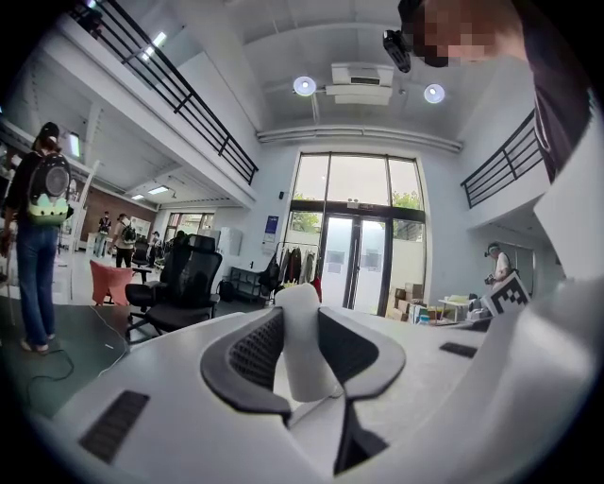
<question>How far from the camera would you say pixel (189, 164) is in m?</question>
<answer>1.89 m</answer>
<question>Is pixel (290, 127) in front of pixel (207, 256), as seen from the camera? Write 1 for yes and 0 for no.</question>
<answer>0</answer>
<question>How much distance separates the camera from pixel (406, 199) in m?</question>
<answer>3.32 m</answer>
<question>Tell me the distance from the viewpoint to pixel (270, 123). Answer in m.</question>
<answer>4.01 m</answer>
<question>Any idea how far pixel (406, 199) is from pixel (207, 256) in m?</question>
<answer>4.52 m</answer>
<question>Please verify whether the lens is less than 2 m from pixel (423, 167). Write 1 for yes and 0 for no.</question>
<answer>0</answer>
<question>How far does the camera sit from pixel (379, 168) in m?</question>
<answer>3.65 m</answer>
